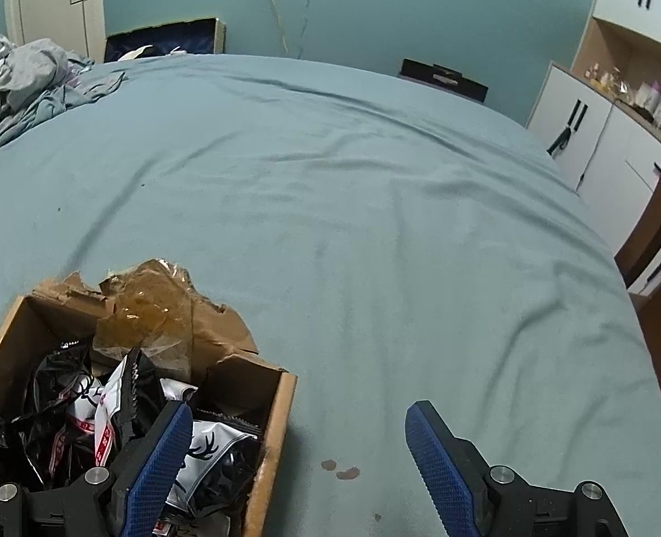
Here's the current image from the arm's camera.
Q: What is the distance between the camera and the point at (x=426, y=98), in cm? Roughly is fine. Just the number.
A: 71
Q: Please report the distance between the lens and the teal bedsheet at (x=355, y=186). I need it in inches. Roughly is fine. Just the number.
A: 16
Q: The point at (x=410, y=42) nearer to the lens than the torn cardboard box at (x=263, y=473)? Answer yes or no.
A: no
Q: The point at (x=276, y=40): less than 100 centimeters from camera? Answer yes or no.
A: no
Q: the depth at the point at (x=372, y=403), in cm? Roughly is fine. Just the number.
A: 23
